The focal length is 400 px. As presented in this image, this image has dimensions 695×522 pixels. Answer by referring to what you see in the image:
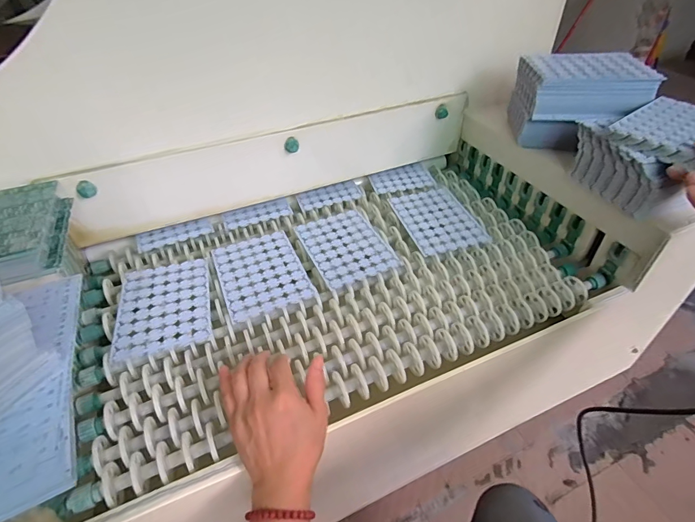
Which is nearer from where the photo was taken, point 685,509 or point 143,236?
point 143,236

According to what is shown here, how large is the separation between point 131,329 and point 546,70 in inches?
26.99

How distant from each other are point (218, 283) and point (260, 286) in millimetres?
62

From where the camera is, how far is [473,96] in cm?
73.0

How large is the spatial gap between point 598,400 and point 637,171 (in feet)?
4.002

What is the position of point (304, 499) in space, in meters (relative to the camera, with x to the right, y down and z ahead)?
(-0.038, 0.209, 0.355)

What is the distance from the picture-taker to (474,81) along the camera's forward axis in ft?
2.353

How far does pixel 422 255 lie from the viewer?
0.600 m

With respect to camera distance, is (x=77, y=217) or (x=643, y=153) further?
(x=77, y=217)

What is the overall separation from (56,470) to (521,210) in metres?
0.691

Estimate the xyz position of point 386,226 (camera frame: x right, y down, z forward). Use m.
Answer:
(0.066, -0.058, 0.668)

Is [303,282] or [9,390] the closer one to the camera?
[9,390]

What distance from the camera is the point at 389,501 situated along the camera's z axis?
1.152m

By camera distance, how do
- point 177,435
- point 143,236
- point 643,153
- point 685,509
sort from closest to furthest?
point 177,435
point 643,153
point 143,236
point 685,509

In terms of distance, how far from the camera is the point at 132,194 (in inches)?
24.83

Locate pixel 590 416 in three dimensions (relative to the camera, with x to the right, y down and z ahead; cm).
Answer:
(80.7, 51.6, 133.3)

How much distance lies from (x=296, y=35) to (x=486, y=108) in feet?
1.197

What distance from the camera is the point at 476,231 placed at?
62.9 cm

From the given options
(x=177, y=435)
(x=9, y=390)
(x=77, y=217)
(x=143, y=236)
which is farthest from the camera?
(x=143, y=236)

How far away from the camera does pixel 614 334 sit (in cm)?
76.1

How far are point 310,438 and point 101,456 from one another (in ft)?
0.710

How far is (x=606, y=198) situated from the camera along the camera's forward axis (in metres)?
0.530

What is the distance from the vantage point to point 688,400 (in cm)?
141.6
